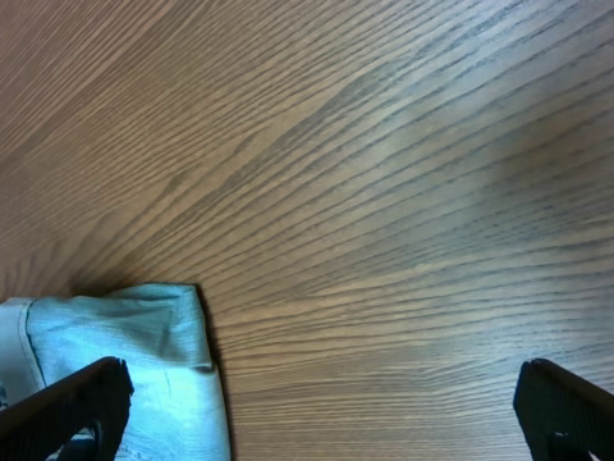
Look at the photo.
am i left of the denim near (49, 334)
no
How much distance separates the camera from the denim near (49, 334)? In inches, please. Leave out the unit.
13.5
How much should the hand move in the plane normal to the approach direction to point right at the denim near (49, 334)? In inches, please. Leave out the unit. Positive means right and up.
-9.0, -6.0
